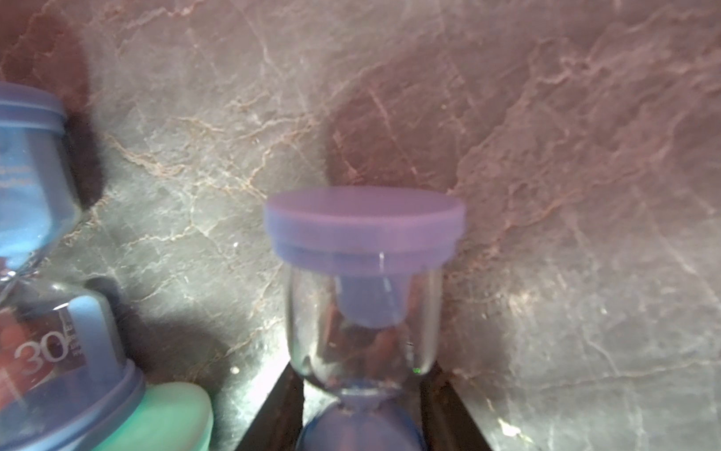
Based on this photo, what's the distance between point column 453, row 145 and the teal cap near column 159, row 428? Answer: 4.8 inches
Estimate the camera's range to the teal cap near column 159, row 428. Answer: 3.8 inches
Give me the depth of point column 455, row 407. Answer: 2.8 inches
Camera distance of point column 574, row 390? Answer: 3.7 inches
